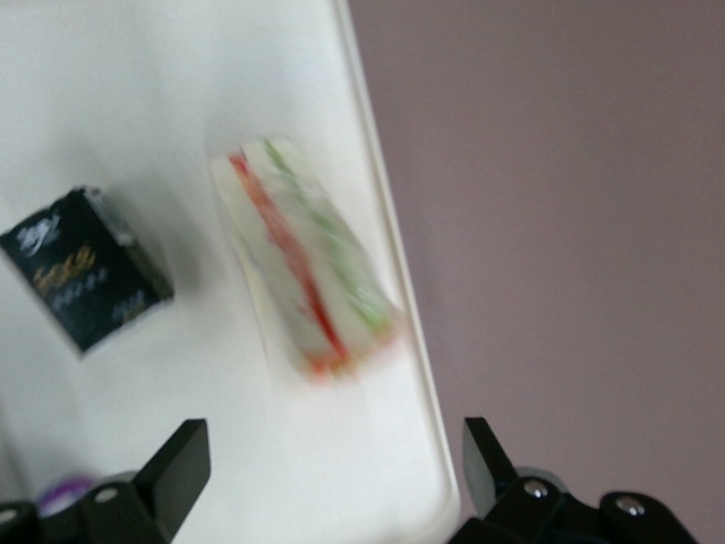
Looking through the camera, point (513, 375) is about 29.1 centimeters away.
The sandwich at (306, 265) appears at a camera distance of 21.8 centimeters.
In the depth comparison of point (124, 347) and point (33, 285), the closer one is point (33, 285).
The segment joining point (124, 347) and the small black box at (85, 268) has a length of 5.9 centimeters.
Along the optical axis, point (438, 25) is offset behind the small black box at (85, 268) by 4.3 centimeters.
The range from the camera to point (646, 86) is 28.5 centimeters.
